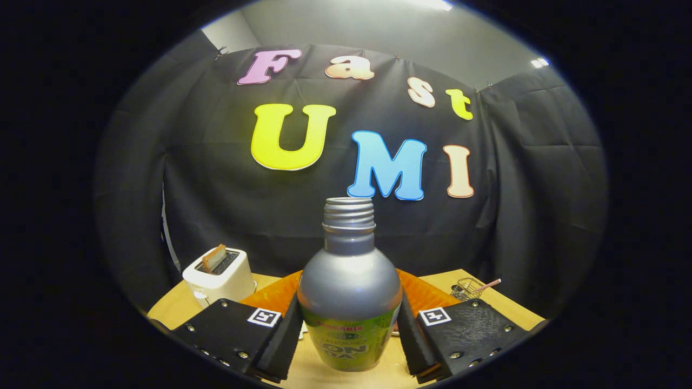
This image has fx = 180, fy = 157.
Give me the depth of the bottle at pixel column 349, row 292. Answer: 0.079 metres.
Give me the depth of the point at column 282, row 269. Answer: 0.592 metres.
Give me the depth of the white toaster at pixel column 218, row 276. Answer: 0.263 metres.
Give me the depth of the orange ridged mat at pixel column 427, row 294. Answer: 0.092 metres.
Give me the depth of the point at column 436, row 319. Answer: 0.059 metres.
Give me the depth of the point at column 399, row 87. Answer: 0.647 metres.
